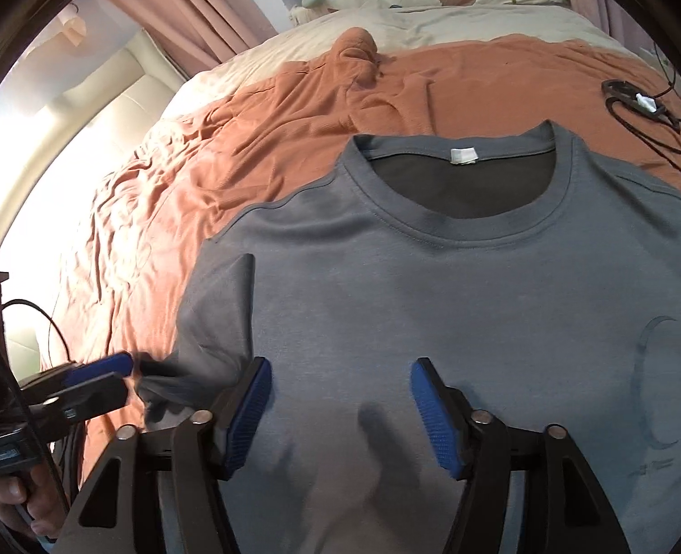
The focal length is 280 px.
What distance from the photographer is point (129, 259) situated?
1.651 ft

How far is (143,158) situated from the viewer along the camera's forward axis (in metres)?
0.655

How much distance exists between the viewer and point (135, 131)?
0.924 meters

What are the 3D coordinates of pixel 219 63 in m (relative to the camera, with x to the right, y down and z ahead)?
(-0.582, -1.047, 1.009)

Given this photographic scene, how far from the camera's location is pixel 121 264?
50.4 cm

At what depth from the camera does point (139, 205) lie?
55.2 centimetres

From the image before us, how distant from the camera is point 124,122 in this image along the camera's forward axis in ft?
2.820

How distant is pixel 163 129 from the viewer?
0.706 meters

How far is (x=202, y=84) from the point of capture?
77.2 centimetres

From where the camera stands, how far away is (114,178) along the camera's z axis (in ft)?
1.936
